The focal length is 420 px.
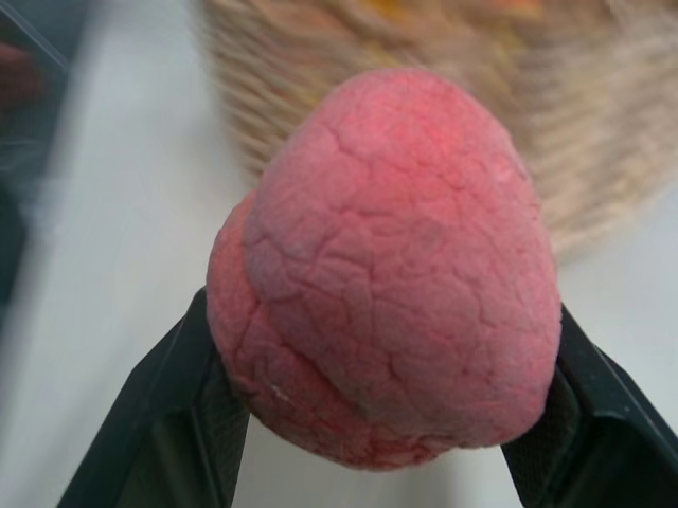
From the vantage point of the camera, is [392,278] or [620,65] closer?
[392,278]

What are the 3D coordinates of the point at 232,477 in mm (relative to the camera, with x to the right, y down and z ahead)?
(-18, 39, 72)

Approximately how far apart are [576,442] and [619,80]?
3.85 inches

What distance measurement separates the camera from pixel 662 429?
0.06 m

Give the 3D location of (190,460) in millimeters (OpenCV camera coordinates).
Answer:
(-21, 30, 59)

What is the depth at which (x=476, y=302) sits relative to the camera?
5.3cm

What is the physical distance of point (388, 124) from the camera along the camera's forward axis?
58mm

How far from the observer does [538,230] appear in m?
0.06

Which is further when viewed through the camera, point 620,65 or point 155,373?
point 620,65

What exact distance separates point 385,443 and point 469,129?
0.158 ft

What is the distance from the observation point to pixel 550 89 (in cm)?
10.4

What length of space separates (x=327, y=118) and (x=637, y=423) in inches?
2.38

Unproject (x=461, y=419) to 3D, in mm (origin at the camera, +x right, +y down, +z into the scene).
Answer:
(17, 23, 56)

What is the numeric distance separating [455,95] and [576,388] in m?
0.05

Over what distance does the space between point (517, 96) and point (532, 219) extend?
0.193 ft

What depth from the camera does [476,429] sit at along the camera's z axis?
0.06m

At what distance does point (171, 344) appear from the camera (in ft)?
0.22

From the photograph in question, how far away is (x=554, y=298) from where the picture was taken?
0.06 m

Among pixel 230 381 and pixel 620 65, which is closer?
pixel 230 381

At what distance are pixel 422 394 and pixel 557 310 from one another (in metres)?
0.03

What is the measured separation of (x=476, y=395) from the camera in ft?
0.18
